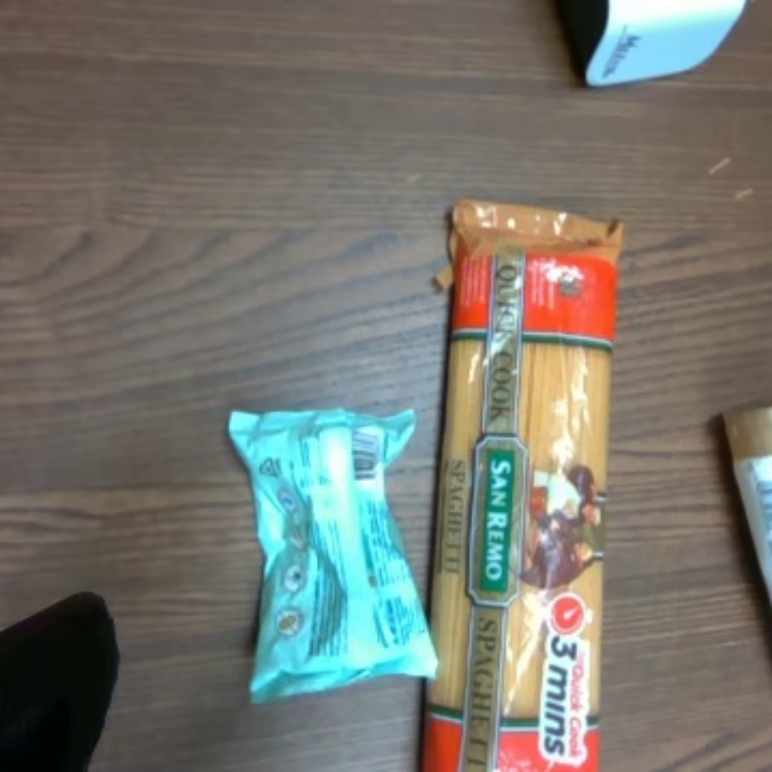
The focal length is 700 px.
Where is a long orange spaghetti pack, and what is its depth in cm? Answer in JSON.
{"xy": [511, 721], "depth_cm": 30.9}
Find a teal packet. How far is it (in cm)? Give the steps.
Position in the image: (344, 635)
Edge pixels: (322, 412), (344, 685)
Span in the image = √((344 - 322)² + (685 - 412)²) = 274 px
Physical span ≈ 12.3 cm
Distance from the camera = focal length × physical span / span in the image = 700 × 12.3 / 274 = 31.4 cm
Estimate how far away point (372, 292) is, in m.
0.36
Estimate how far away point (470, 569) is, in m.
0.33
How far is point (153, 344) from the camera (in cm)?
33.1
